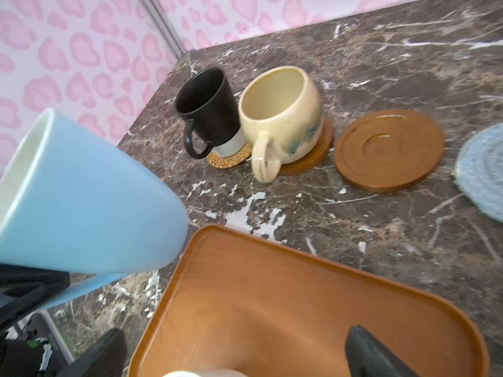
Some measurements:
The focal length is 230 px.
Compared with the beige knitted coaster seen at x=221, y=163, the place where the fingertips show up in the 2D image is lower.
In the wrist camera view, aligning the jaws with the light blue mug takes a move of 8 cm left and 3 cm up.
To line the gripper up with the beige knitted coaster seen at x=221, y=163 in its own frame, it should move 2 cm left and 3 cm down.
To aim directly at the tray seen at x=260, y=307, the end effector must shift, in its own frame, down.
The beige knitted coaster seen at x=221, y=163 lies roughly 33 cm from the fingertips.
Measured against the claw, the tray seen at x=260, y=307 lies right.
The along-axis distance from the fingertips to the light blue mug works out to 4 cm.
